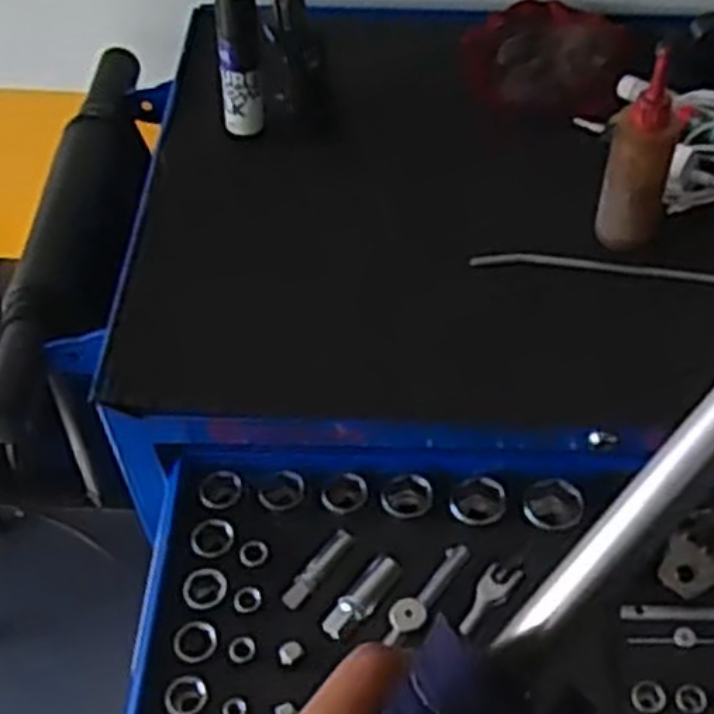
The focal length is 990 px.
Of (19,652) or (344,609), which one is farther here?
(19,652)

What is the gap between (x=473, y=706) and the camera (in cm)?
24.2

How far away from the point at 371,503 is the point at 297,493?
5.1 cm

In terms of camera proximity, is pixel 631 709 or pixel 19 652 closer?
pixel 631 709

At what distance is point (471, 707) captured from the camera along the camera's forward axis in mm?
242

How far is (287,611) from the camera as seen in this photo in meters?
0.632

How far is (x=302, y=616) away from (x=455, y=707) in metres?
0.401

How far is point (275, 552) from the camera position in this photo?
2.162ft

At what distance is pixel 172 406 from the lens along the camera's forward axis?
2.122ft

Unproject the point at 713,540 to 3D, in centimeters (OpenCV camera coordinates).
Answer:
(24.0, 12.3, 65.1)

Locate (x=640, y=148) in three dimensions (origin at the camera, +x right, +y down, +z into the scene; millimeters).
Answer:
(188, -138, 658)

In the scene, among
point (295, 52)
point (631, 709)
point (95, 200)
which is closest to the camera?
point (631, 709)

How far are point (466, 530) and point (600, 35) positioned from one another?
45.2 centimetres

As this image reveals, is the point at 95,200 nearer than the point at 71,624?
Yes

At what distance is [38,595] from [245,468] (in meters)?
1.026

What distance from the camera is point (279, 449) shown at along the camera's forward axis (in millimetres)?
700

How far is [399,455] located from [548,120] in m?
0.325

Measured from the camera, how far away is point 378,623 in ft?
2.075

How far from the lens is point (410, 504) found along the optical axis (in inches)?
27.14

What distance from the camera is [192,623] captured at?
0.616m

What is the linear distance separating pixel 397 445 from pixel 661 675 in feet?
0.763

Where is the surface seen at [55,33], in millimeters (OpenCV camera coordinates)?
(-309, -333, 1067)

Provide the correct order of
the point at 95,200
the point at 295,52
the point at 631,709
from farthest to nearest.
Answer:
the point at 95,200 > the point at 295,52 > the point at 631,709
